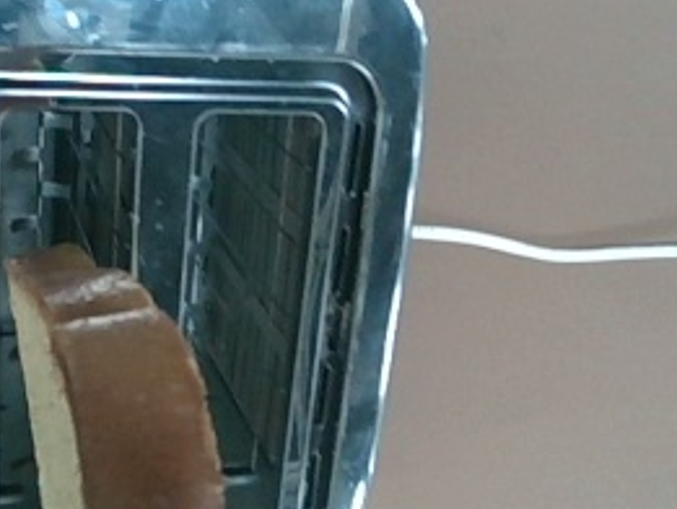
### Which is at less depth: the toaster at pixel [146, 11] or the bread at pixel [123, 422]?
the bread

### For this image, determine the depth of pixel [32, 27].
Roughly 24.0 cm from the viewpoint.

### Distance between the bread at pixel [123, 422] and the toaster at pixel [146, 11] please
Straight line: 13.9 cm.

